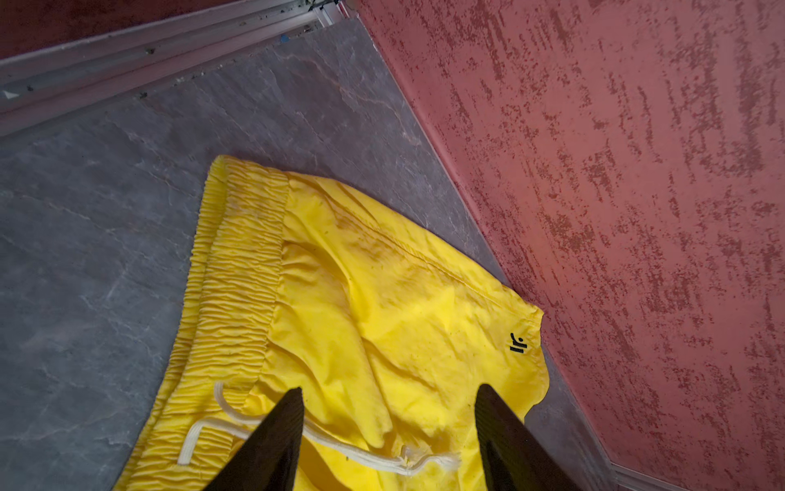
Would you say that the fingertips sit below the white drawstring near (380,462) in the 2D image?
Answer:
No.
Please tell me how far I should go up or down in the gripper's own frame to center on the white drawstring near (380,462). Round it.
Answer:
It's 6 in down.
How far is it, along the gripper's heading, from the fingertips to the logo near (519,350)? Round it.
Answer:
10 in.
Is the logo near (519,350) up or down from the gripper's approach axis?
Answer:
Move the gripper down.
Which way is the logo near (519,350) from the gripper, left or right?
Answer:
Right, that's it.
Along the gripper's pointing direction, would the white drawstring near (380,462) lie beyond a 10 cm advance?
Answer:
no
